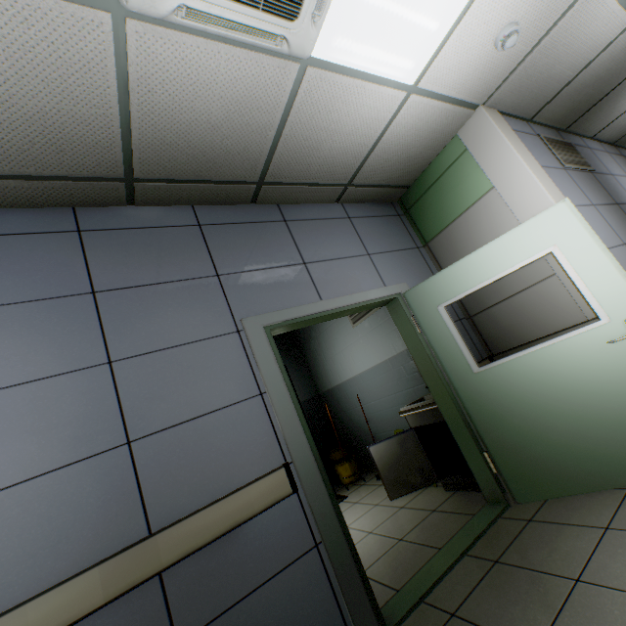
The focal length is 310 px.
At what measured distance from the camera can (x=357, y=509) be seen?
411cm

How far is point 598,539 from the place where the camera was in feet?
6.29

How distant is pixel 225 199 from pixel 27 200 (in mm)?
1315

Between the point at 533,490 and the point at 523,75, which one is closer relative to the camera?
the point at 533,490

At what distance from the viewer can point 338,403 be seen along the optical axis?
5.96 metres

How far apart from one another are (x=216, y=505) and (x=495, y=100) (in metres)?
4.03

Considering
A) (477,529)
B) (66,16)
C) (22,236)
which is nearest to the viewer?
(66,16)

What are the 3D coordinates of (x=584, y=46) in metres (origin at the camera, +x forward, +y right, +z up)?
(2.79, 2.42, 2.38)

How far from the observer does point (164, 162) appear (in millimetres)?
2174

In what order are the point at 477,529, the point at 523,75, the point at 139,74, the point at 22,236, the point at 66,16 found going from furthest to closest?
the point at 523,75, the point at 477,529, the point at 22,236, the point at 139,74, the point at 66,16

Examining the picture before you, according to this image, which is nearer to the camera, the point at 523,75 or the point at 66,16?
the point at 66,16

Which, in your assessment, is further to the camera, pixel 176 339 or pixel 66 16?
pixel 176 339

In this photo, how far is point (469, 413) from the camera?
9.18 ft

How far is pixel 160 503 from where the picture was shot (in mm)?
1698

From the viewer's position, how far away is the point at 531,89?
3.04 metres

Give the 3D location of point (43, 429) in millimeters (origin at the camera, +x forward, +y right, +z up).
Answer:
(1627, -1401, -608)

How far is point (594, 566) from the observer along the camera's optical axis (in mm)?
1744

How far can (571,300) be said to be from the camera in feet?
8.88

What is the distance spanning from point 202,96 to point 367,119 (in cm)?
132

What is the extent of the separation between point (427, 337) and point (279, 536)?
80.5 inches

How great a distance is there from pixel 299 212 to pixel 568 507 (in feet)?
10.8

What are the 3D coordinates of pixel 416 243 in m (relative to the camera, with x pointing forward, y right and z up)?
(3.79, 1.25, 0.85)

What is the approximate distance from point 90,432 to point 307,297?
5.70ft
